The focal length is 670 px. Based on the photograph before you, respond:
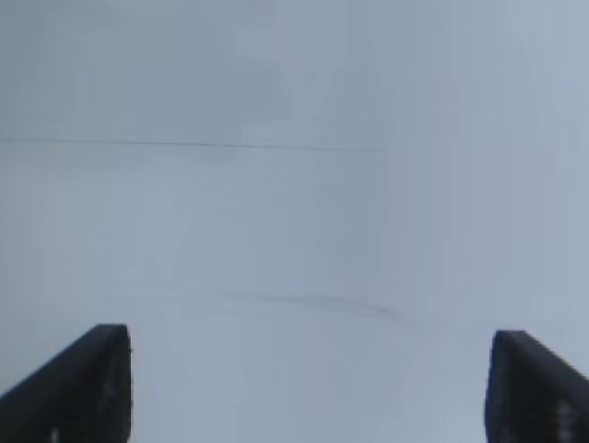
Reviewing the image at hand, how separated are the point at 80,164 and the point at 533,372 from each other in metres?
0.25

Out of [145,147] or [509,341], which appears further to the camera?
[145,147]

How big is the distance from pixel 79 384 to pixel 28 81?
9.67 inches

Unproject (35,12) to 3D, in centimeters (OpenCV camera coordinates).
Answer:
(-11.9, -9.6, 31.1)

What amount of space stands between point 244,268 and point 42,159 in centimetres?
10.3

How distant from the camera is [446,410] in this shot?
29.7cm

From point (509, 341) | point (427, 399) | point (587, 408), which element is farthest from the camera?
point (427, 399)

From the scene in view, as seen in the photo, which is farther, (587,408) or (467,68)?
(467,68)

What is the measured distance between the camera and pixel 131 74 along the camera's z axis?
12.15 inches

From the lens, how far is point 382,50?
310 millimetres

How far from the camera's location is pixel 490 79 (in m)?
0.31

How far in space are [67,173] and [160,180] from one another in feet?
0.14

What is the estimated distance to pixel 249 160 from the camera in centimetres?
30.5

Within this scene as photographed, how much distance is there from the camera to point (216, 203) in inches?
11.97

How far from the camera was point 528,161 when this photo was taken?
30.6 centimetres

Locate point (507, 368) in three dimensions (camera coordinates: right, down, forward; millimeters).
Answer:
(35, 24, 112)

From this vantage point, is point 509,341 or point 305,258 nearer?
point 509,341

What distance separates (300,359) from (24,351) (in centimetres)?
12.1

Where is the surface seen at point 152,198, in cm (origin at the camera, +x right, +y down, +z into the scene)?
(-6.4, -1.0, 30.4)

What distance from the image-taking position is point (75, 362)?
10.2 centimetres

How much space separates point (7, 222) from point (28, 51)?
0.256 feet

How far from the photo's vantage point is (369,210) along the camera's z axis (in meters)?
0.30

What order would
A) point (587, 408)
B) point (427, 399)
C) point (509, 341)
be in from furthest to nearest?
point (427, 399) > point (509, 341) > point (587, 408)
